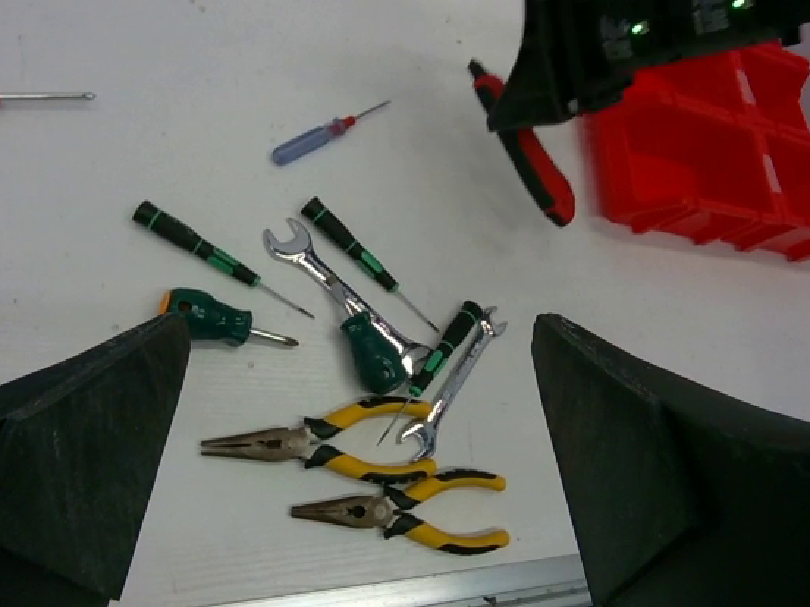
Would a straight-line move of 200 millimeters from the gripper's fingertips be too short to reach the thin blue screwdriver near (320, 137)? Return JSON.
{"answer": true}
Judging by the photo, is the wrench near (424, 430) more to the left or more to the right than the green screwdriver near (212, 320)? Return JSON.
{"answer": "right"}
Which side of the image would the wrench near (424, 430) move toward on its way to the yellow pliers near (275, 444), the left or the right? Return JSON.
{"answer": "left"}
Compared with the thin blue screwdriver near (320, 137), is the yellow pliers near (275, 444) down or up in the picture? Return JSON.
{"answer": "down"}
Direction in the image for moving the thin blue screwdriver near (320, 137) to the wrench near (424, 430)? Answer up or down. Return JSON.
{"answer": "down"}
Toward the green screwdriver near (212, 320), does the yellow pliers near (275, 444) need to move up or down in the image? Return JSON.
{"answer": "up"}
